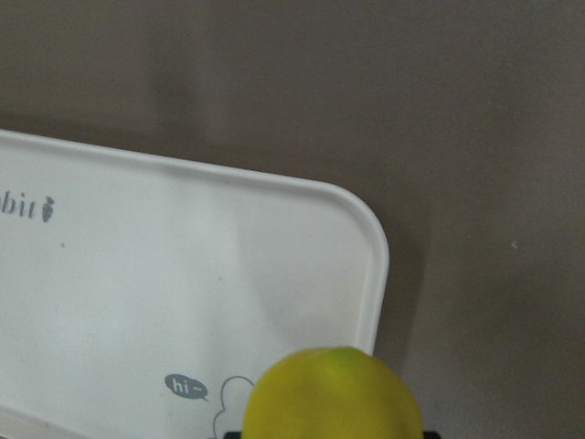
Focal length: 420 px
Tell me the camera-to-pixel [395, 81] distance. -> 17.9 cm
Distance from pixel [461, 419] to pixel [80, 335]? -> 22.9 cm
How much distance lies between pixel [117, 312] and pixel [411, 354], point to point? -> 17.1 cm
